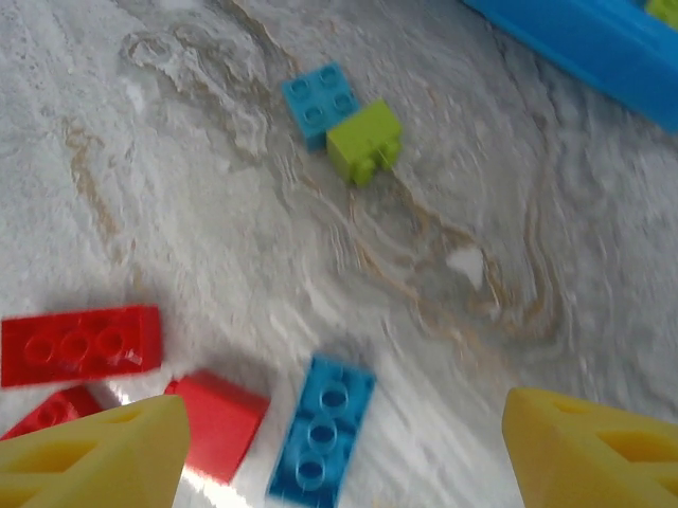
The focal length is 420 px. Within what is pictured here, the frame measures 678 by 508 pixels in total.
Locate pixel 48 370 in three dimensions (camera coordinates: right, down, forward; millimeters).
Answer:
(-132, 53, 185)

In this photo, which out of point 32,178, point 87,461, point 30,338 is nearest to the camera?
point 87,461

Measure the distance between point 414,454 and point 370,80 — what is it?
0.649 ft

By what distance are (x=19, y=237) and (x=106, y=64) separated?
105 mm

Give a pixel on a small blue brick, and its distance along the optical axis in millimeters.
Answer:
(321,101), 207 millimeters

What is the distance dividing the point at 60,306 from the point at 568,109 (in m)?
0.29

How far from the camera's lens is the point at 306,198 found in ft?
0.72

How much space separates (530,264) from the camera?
0.710 feet

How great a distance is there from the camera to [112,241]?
214 millimetres

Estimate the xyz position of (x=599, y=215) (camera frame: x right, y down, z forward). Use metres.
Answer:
(0.139, -0.021, 0.221)

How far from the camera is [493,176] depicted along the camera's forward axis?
0.22 m

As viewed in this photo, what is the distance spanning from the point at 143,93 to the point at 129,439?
0.687 ft

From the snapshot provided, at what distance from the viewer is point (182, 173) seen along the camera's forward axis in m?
0.22

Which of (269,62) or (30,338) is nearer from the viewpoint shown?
(30,338)

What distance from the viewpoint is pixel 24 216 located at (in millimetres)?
215

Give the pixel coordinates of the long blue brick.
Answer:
(321, 429)

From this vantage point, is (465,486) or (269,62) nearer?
(465,486)

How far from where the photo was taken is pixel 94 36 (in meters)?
0.23

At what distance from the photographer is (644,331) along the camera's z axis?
0.697 feet
